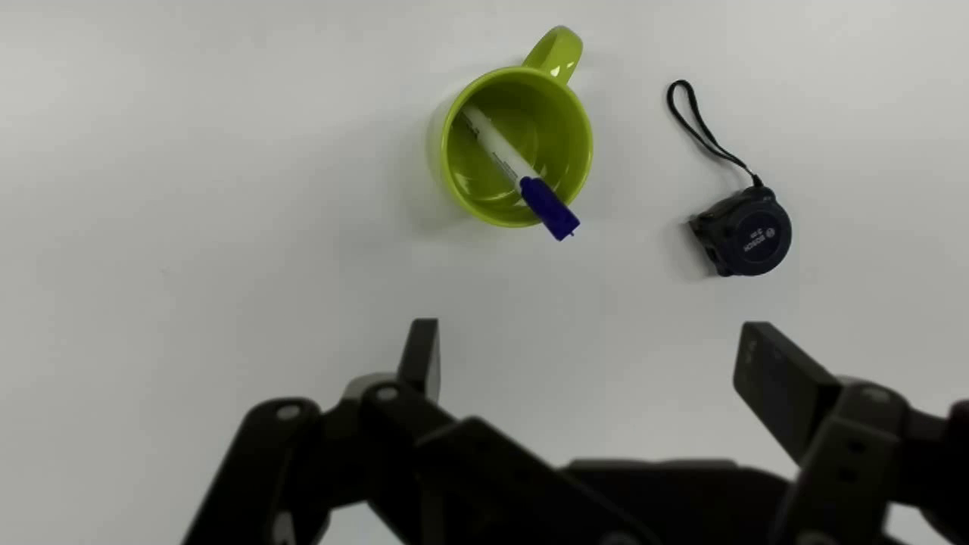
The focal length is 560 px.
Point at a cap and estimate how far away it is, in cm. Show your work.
Location: (549, 207)
Endpoints: (521, 178), (571, 234)
Span in pixels = √((571 − 521)² + (234 − 178)²) = 75 px
Real span ≈ 4.3 cm
Distance = focal length × real span ÷ span in pixels = 560 × 4.3 ÷ 75 = 32.1 cm
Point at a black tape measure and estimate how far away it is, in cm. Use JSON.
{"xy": [753, 232], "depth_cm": 41.1}
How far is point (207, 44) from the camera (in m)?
0.348
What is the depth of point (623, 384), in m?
0.455
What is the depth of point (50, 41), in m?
0.332
